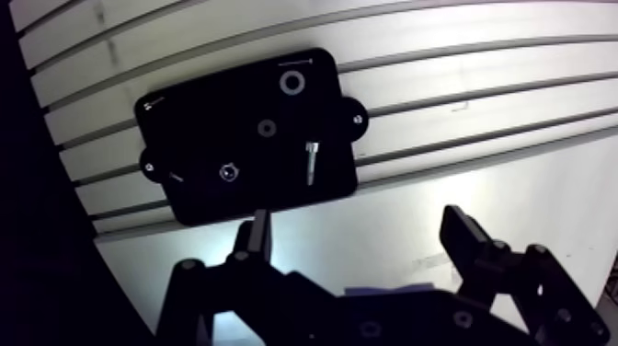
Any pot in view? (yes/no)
no
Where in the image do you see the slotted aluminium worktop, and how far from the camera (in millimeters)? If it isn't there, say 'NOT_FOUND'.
[479, 102], 333mm
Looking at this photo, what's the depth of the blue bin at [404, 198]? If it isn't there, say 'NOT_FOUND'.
NOT_FOUND
